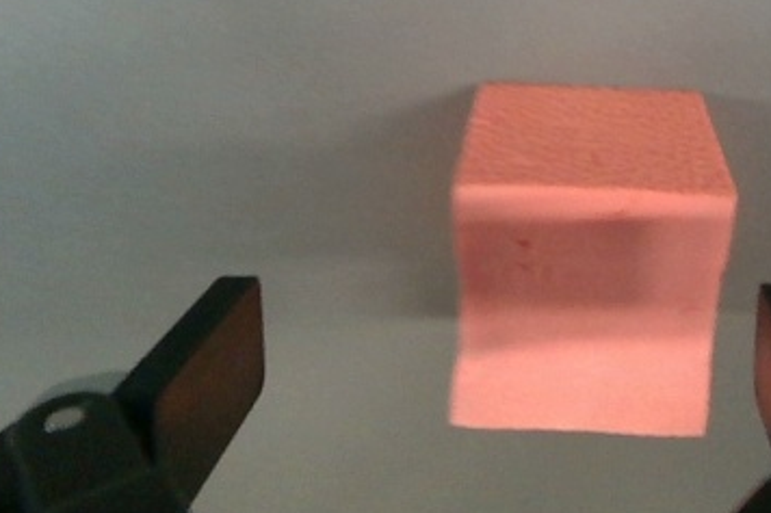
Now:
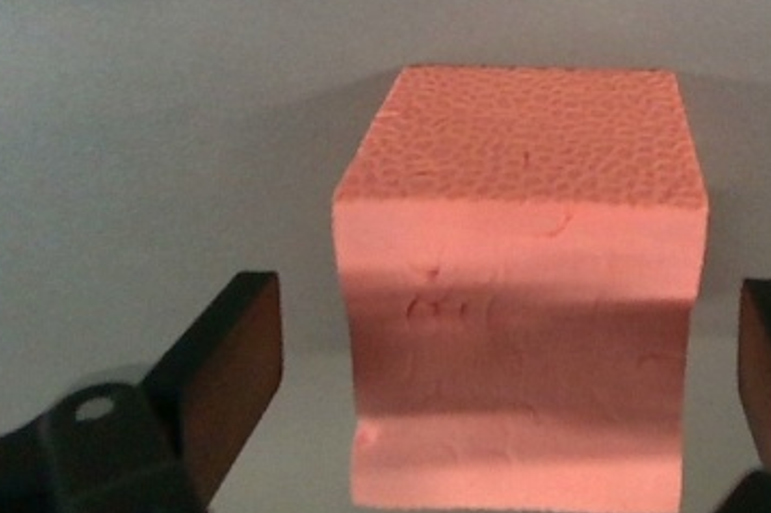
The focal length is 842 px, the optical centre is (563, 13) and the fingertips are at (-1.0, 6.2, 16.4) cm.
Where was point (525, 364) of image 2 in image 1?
[591, 315]
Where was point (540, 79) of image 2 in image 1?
[593, 96]
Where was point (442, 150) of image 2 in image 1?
[529, 150]
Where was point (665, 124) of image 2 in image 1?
[698, 133]
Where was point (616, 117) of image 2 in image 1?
[658, 128]
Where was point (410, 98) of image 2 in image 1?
[494, 109]
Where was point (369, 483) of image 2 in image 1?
[464, 408]
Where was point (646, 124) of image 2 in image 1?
[683, 133]
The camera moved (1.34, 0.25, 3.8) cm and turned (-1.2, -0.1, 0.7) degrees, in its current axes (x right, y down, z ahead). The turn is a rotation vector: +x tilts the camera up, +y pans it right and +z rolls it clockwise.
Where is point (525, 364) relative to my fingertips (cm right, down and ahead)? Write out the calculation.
In image 1: (591, 315)
Lens distortion: small
Without the rotation = (591, 315) rotated by (1.2, 0.1, -0.7) degrees = (596, 295)
Disparity in x = 596 - 525 = 71 px
Pixels from centre = 596 - 563 = 33 px
Depth = (focal length × move right - pixels from centre × move ahead) / disparity = (842 × 1.34 - 33 × 3.8) / 71 = (1128.28 - 125.4) / 71 = 1002.88 / 71 = 14.1 cm
Right of the camera = (x - centre x) × depth / focal length = (525 - 563) × 14.1 / 842 = -0.6 cm
Down from the camera = (y - centre y) × depth / focal length = (364 - 13) × 14.1 / 842 = 5.9 cm
From the fingertips = (right, down, depth) - fingertips = (-0.6, 5.9, 14.1) - (-1.0, 6.2, 16.4) = (0.4, -0.3, -2.3) cm
Would the fingertips close on that exact spot? yes
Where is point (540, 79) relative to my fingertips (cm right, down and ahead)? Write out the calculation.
In image 1: (593, 96)
Lens distortion: small
Without the rotation = (593, 96) rotated by (1.2, 0.1, -0.7) degrees = (595, 78)
Disparity in x = 595 - 540 = 55 px
Pixels from centre = 595 - 563 = 32 px
Depth = (focal length × move right - pixels from centre × move ahead) / disparity = (842 × 1.34 - 32 × 3.8) / 55 = (1128.28 - 121.6) / 55 = 1006.68 / 55 = 18.3 cm
Right of the camera = (x - centre x) × depth / focal length = (540 - 563) × 18.3 / 842 = -0.5 cm
Down from the camera = (y - centre y) × depth / focal length = (79 - 13) × 18.3 / 842 = 1.4 cm
From the fingertips = (right, down, depth) - fingertips = (-0.5, 1.4, 18.3) - (-1.0, 6.2, 16.4) = (0.5, -4.8, 1.9) cm
Would the fingertips close on that exact spot? no
